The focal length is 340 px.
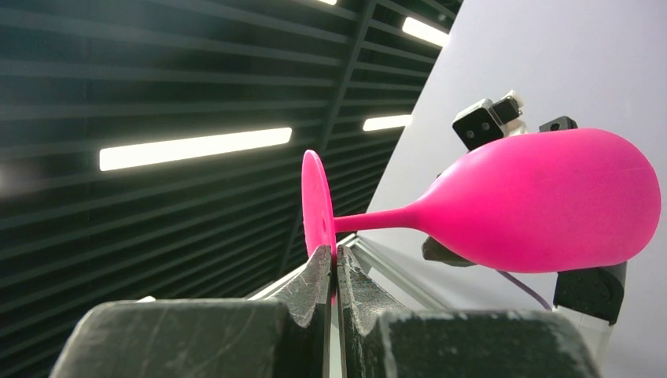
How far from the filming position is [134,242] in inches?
74.49

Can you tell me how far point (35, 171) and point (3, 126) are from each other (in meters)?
0.213

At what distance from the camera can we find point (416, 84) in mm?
3591

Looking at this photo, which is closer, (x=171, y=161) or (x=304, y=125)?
(x=171, y=161)

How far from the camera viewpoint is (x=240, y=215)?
2.523 m

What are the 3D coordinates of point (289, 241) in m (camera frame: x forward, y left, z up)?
(3.207, 0.477, -0.445)

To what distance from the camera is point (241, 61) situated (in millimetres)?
1858

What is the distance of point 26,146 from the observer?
1.314 metres

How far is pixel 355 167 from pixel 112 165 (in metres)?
2.407

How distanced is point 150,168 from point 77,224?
42.0 cm

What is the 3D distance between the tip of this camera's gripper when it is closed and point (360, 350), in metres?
0.102

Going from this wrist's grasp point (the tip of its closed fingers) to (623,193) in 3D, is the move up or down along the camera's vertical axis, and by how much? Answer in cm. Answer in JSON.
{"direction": "up", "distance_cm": 2.6}

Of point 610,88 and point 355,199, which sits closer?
point 610,88

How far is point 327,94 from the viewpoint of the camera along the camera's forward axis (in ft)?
8.410

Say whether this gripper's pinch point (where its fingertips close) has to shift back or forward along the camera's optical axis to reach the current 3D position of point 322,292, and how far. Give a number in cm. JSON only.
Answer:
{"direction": "back", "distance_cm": 5.8}

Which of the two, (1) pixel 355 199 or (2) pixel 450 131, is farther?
(1) pixel 355 199

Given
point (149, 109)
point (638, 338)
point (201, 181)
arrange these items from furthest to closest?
1. point (201, 181)
2. point (149, 109)
3. point (638, 338)

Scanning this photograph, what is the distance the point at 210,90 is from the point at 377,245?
135.7 cm

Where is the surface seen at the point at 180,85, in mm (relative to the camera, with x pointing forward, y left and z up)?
(1669, 784, 532)

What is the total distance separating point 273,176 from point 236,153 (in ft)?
1.399

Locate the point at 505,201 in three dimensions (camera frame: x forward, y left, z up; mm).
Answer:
(163, -79, -4)

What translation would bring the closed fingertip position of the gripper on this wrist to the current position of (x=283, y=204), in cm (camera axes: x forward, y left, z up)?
(271.3, 46.9, -6.2)

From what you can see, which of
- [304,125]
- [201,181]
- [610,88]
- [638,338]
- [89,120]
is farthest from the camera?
[304,125]

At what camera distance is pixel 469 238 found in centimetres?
17.1

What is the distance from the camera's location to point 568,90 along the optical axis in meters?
0.610

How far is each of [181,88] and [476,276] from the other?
1578mm

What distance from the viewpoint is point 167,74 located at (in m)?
1.555
